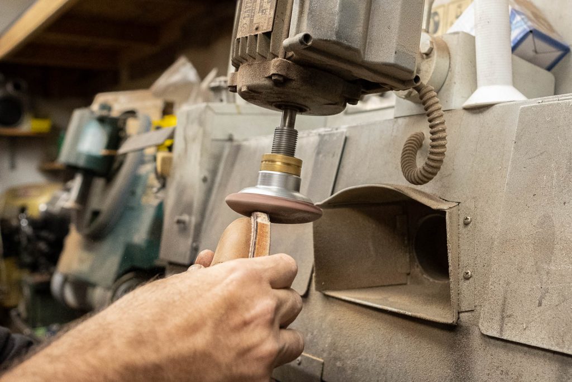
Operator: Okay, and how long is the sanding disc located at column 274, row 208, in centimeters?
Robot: 9 cm
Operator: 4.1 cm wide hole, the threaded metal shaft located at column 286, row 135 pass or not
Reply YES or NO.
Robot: YES
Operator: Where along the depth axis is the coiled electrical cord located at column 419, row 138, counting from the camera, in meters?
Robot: 0.78 m
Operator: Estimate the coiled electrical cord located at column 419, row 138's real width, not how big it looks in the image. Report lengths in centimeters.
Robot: 4 cm
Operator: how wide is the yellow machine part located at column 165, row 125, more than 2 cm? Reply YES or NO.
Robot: YES
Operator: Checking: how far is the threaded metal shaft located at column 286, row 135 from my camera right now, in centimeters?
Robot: 72 cm
